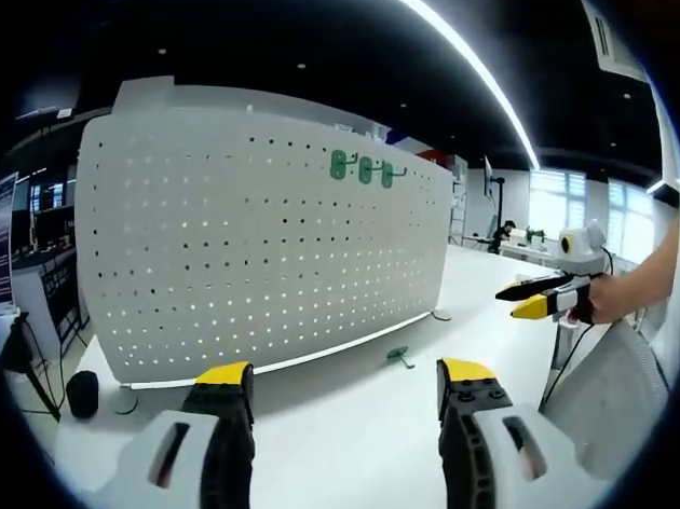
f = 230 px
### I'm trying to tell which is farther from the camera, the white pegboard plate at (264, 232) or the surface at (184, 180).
The farther one is the white pegboard plate at (264, 232).

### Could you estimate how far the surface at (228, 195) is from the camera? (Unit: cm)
It's about 24.2cm away.

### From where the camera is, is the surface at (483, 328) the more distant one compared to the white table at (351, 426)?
yes

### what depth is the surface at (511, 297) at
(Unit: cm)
27.3cm from the camera.

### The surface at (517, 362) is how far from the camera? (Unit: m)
It's 0.312m away.

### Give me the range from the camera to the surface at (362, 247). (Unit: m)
That's 0.374m.

